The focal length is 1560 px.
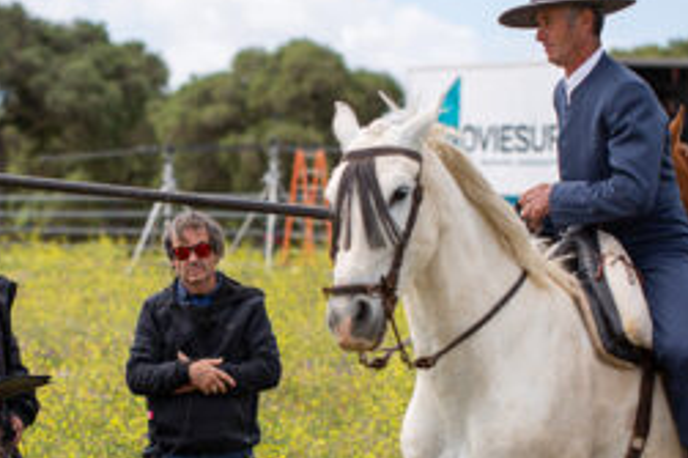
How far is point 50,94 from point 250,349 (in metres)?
57.4

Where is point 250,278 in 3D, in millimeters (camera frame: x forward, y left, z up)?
(25180, 1499, -792)

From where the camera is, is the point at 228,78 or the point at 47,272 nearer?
the point at 47,272

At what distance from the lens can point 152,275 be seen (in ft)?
87.2

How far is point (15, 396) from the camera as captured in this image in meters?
7.42

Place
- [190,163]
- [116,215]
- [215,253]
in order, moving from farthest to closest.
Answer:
[190,163] > [116,215] > [215,253]

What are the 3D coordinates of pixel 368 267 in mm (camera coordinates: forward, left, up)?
(5533, -85, -136)

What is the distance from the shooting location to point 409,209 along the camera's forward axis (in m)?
5.78

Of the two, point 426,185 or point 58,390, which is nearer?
point 426,185

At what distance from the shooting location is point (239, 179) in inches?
2227

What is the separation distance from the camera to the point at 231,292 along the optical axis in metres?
7.83

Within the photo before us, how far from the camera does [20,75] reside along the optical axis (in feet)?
211

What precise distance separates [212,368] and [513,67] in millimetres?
24568

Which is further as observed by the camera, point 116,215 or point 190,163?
point 190,163

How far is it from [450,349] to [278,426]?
8.07 meters

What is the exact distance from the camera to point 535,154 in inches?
1213

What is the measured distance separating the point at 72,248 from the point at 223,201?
25270mm

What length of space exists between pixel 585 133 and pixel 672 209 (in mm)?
493

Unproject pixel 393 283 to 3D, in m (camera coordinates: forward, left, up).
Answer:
(5.67, -0.18, -0.20)

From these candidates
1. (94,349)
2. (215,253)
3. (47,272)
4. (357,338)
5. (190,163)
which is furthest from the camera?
(190,163)

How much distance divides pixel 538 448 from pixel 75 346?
13.0 metres

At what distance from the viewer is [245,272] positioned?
26052 millimetres

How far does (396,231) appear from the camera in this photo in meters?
5.65
